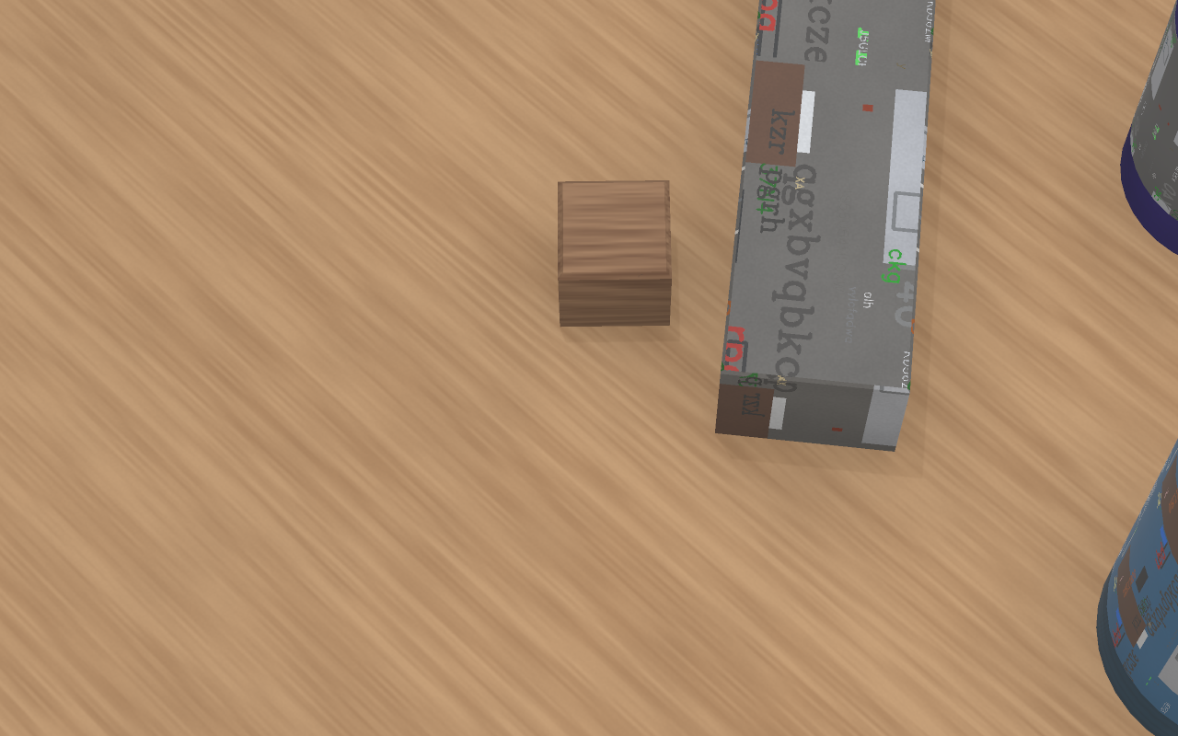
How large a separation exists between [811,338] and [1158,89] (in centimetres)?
11.2

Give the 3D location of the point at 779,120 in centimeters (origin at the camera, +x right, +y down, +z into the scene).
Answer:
(5.0, -6.5, 63.1)

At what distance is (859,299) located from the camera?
60.7 centimetres

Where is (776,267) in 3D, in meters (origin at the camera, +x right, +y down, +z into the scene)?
(0.047, -0.025, 0.612)

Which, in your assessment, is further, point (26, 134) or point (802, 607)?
point (26, 134)

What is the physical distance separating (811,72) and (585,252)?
7.8 cm

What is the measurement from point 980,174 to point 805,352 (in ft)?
0.322

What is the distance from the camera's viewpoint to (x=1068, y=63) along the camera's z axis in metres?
0.682

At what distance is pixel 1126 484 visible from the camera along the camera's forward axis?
0.625m

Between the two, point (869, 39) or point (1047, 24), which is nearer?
point (869, 39)

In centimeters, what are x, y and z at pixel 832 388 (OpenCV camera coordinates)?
(6.0, 0.5, 60.0)

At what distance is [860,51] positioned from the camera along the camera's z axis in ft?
2.099

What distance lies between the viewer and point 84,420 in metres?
0.635

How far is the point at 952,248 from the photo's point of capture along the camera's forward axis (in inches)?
25.82

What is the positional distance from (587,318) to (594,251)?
2.5 cm

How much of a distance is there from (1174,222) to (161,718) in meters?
0.294

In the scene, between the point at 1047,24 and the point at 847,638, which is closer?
the point at 847,638

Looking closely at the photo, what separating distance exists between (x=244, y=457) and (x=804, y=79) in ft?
0.581

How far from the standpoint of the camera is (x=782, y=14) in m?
0.645

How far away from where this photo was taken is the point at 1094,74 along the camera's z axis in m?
0.680

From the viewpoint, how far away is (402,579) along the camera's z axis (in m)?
0.615
